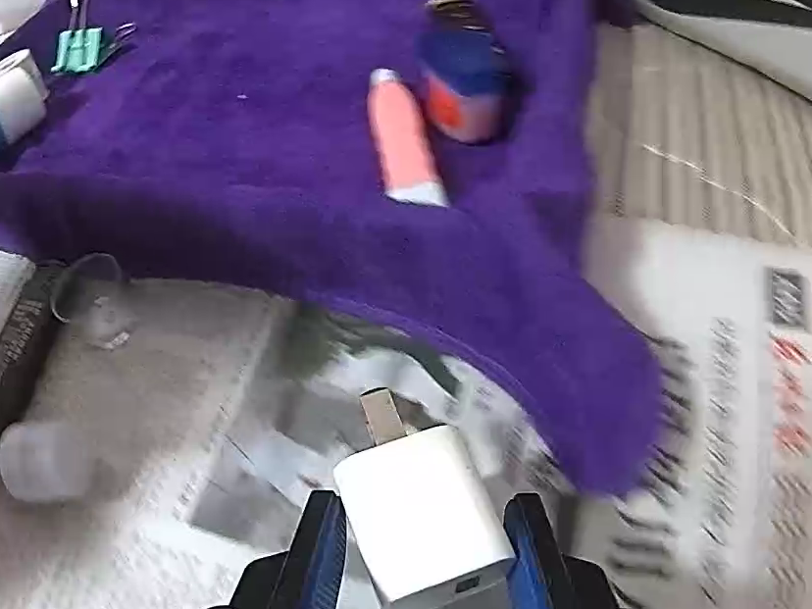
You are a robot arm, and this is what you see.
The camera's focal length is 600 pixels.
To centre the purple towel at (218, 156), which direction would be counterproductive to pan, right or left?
Right
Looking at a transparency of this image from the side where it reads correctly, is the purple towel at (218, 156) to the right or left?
Left
